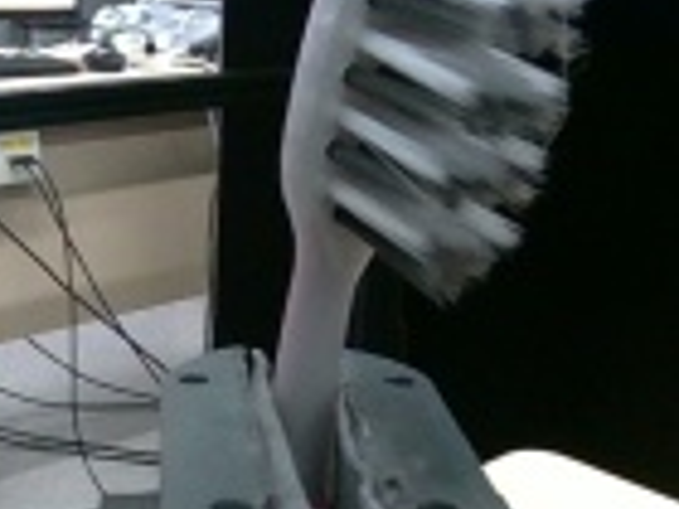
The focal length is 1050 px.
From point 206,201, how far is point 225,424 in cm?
177.9

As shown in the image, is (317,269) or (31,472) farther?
(31,472)

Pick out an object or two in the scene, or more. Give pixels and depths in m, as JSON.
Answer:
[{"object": "toothbrush", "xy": [438, 50], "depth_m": 0.086}]

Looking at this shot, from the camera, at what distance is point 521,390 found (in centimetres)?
140.0

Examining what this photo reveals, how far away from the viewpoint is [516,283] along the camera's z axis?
1.379m

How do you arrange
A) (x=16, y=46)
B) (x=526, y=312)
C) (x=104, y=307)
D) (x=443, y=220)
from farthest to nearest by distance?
(x=16, y=46) > (x=104, y=307) > (x=526, y=312) > (x=443, y=220)

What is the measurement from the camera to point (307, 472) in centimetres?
10.6

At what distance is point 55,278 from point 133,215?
0.173 metres

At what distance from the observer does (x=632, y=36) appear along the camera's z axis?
1240 millimetres

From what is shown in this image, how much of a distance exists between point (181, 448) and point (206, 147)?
69.47 inches

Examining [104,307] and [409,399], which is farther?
[104,307]

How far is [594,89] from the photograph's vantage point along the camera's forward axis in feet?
4.185

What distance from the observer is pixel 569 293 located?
1331mm

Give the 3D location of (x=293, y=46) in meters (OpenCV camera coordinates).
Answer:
(-0.065, -0.271, 1.416)

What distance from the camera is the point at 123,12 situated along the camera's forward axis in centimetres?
201.3

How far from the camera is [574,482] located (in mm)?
642

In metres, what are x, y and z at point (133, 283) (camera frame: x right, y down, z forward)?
(-0.359, 0.051, 1.795)

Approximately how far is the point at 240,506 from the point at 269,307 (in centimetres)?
147.8
